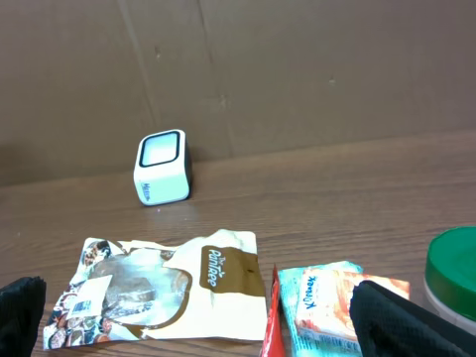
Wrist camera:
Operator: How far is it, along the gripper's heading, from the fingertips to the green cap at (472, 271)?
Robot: That'd be 8.1 centimetres.
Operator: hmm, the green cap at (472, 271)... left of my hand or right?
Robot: Going by the photo, right.
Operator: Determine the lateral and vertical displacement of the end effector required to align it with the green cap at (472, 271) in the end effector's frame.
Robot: Shift 16.5 centimetres to the right and 6.1 centimetres down.
